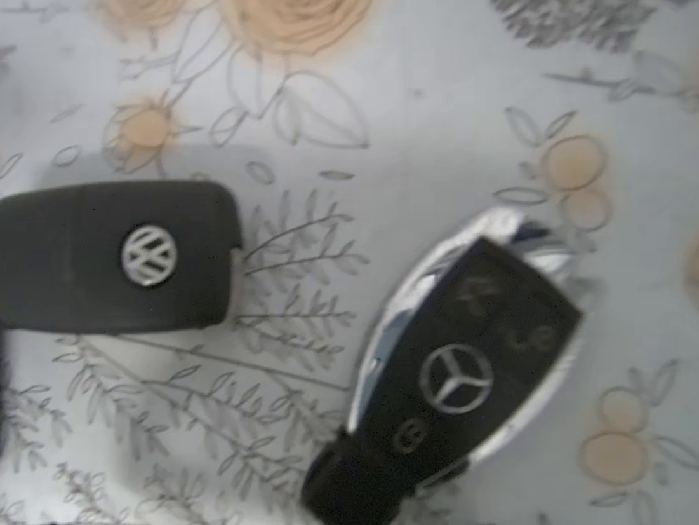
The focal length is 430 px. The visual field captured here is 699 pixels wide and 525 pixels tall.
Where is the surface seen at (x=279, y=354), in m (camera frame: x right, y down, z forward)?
(-0.018, 0.022, 0.104)

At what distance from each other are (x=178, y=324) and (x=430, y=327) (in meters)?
0.054

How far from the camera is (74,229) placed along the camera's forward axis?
8.9 cm

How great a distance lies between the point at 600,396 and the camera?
0.105 m

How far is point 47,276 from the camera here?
0.089 meters

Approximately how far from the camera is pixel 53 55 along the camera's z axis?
11.1 centimetres

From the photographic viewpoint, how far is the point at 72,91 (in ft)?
0.361

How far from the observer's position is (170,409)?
0.334 feet

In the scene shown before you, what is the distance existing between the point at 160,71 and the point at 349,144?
0.054 m

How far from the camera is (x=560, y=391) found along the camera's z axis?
0.104 metres

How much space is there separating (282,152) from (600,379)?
8.7 cm

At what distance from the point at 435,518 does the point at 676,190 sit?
8.6 centimetres

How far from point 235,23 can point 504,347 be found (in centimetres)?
9.7

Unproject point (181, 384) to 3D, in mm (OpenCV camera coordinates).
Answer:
(-44, 30, 102)

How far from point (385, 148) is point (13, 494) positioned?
0.433 ft

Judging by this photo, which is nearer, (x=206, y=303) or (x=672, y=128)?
(x=206, y=303)

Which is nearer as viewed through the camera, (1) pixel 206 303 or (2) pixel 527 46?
(1) pixel 206 303

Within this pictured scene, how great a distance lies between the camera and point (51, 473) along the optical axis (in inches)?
3.89

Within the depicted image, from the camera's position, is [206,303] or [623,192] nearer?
[206,303]

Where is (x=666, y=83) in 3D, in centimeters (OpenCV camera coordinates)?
(6.7, -3.5, 11.3)

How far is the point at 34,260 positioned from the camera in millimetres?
89
